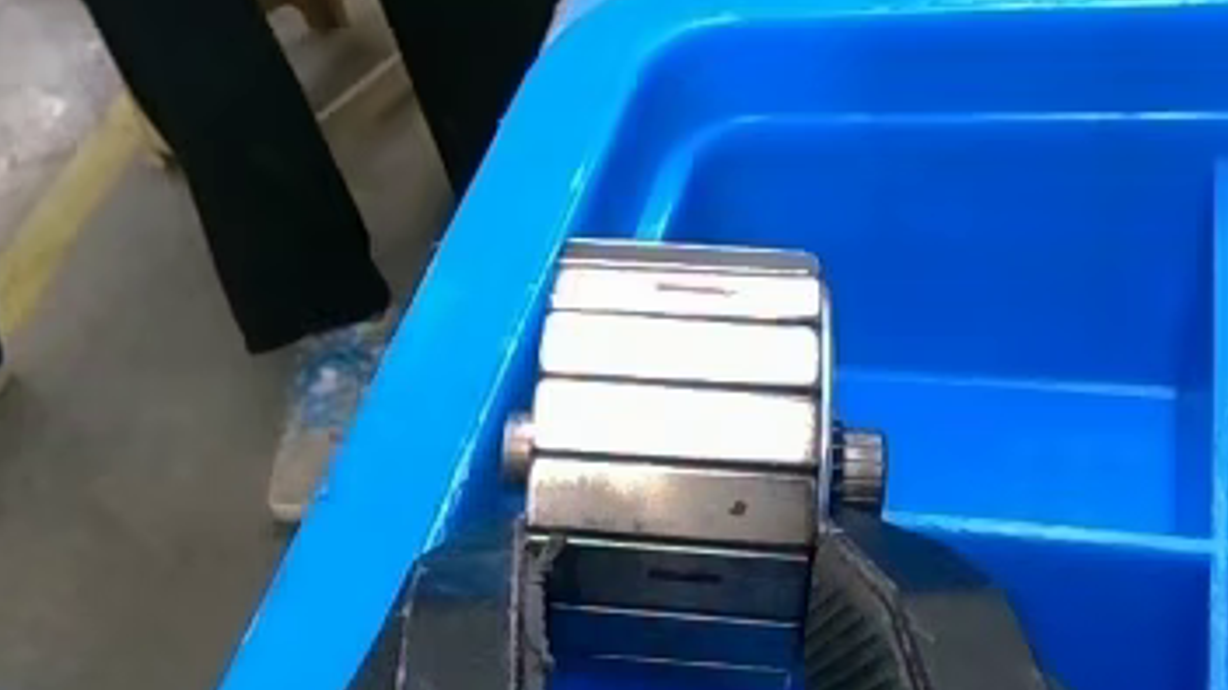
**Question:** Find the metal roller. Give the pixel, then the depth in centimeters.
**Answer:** <676, 422>, 9.9 centimetres

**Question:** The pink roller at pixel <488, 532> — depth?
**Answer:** I don't see the pink roller anywhere in the frame.

